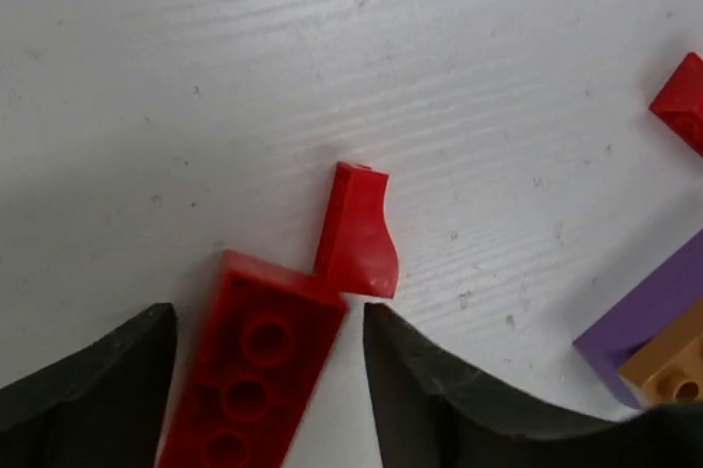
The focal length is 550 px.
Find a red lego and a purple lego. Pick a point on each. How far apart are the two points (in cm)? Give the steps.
Red lego: pixel (275, 320), depth ≈ 13.3 cm
Purple lego: pixel (698, 266), depth ≈ 16.3 cm
Gap in the image plane ≈ 12.7 cm
Depth gap = 16.3 - 13.3 = 3.0 cm
Straight-line distance = √(gap in the image plane² + depth gap²) = √(12.7² + 3.0²) = 13.0 cm
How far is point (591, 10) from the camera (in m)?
0.148
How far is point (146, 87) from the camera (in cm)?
13.6
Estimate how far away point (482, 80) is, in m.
0.148
